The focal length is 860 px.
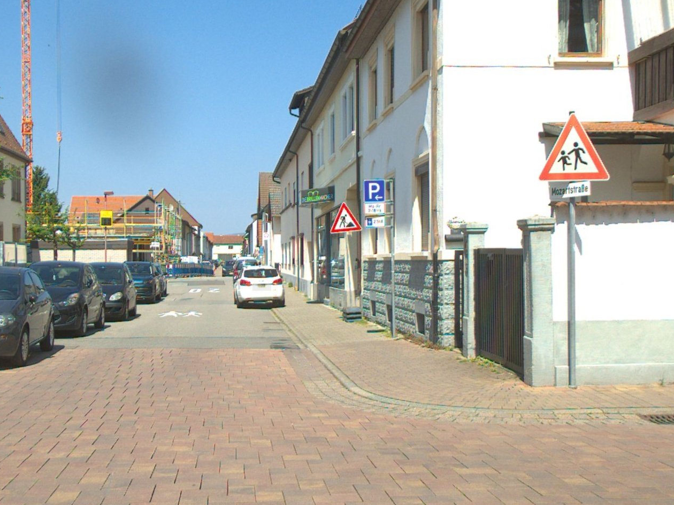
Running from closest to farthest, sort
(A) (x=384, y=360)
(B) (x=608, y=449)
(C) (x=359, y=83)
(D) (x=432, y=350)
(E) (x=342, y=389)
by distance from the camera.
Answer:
(B) (x=608, y=449) → (E) (x=342, y=389) → (A) (x=384, y=360) → (D) (x=432, y=350) → (C) (x=359, y=83)

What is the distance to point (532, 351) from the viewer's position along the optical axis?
10298 millimetres

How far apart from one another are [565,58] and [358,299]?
10.0 metres

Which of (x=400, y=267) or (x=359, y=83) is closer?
(x=400, y=267)

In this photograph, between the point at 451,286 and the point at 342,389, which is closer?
the point at 342,389

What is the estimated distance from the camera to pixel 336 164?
1131 inches

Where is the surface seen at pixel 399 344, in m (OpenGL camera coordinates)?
(1.15, -1.61, -15.92)

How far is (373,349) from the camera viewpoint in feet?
50.1

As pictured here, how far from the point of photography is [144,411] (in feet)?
29.0

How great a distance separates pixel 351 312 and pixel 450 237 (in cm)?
807

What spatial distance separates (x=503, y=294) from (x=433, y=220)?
3.40 metres

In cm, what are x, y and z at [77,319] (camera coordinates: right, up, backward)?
(-557, -137, -1820)

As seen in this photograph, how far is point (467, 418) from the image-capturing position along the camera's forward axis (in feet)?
28.8

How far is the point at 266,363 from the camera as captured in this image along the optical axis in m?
13.8

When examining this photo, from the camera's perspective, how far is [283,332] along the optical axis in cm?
2023

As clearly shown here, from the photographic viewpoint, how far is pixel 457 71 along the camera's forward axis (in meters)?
14.4

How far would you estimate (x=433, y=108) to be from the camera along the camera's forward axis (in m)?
15.1

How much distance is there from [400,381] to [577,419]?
9.17ft

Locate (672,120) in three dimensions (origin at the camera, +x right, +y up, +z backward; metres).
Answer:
(5.14, 1.93, -13.71)

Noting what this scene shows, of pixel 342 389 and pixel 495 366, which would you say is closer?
pixel 342 389

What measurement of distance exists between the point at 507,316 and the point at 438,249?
2.99 metres

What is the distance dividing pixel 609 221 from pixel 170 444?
5883 mm

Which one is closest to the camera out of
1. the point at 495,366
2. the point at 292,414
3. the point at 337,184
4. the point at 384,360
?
the point at 292,414
